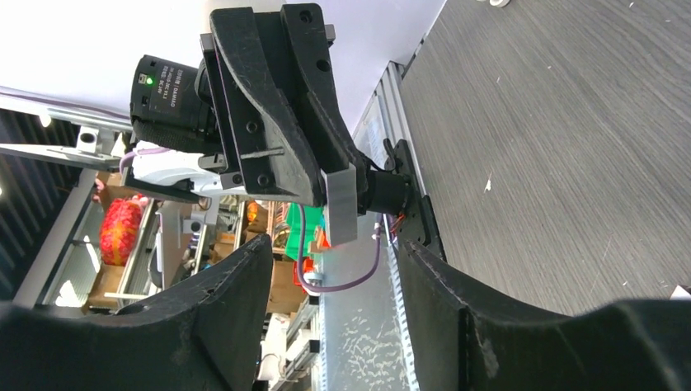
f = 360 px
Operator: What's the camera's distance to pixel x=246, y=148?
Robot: Approximately 19.5 cm.
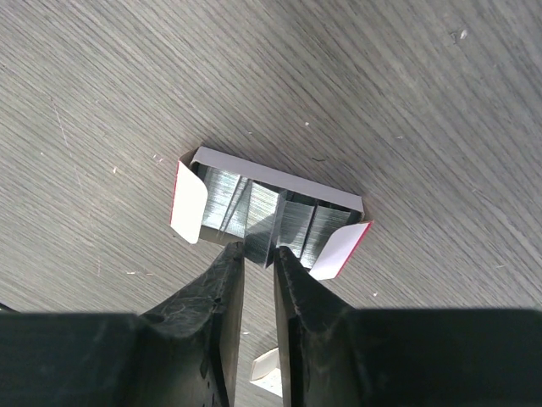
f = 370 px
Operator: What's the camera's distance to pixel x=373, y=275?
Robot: Approximately 17.5 cm.
